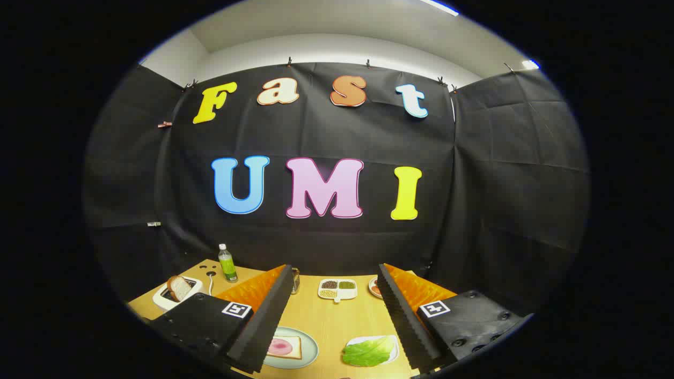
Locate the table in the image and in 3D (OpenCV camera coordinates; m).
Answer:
[334,317], at (-0.009, 0.490, 0.436)

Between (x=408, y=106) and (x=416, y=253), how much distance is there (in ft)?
3.27

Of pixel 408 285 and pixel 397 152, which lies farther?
pixel 397 152

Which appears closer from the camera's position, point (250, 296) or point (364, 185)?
point (250, 296)

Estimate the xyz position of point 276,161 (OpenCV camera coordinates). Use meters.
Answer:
(-0.295, -0.161, 0.817)

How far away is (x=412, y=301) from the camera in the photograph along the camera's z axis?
76mm

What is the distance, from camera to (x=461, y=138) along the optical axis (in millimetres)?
886

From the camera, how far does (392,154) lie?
2.837ft

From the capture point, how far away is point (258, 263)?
0.79 m

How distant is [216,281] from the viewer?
55.8 cm

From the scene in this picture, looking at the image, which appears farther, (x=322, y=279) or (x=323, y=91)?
(x=323, y=91)

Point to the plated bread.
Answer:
(286, 347)

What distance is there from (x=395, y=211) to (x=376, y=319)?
59.7 centimetres

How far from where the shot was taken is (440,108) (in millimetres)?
919

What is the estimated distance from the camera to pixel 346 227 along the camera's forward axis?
830 millimetres

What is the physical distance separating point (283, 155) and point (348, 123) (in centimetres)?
38.1

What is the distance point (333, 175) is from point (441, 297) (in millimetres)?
775

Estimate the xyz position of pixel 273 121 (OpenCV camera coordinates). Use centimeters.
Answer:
(-33.1, -41.1, 82.4)

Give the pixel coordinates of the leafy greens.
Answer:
[368, 351]

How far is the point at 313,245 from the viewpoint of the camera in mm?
814
